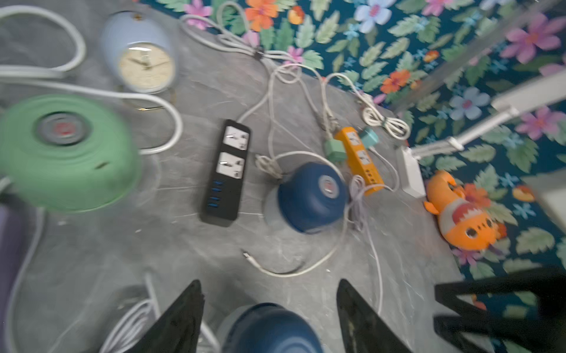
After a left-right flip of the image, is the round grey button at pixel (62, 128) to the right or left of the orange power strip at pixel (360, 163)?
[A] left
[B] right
B
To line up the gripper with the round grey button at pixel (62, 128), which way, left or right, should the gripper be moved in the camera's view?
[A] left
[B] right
A
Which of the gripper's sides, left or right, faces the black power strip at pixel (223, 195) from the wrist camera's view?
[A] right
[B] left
B
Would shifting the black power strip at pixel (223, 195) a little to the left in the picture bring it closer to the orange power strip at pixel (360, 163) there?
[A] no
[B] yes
A
